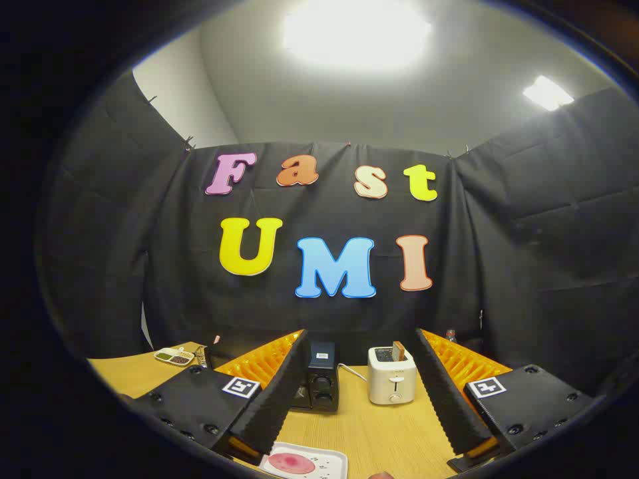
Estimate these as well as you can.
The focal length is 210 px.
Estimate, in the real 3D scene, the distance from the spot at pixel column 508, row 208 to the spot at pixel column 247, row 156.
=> 143.1 cm.
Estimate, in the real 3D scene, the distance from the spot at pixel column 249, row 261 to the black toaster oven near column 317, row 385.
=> 71.5 cm.
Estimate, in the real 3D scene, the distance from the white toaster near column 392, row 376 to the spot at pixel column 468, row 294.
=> 64.2 cm.
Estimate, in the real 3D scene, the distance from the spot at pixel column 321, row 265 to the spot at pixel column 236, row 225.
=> 49.3 cm.
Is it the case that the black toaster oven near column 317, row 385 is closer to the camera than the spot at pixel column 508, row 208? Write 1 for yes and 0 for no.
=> 1
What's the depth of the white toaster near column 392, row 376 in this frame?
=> 40.3 cm.
